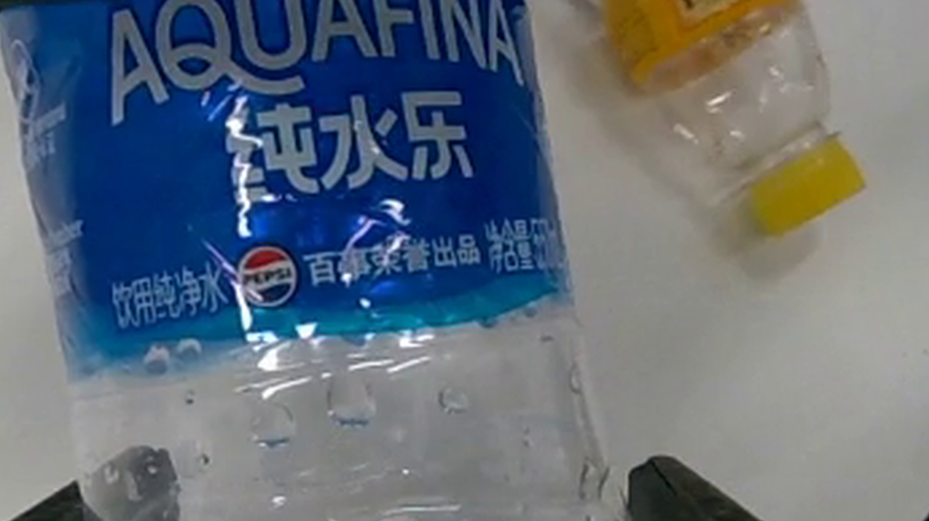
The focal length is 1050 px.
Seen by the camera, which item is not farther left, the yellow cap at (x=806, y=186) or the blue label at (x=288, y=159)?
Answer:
The yellow cap
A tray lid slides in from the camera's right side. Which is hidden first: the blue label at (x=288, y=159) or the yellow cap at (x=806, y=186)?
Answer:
The yellow cap
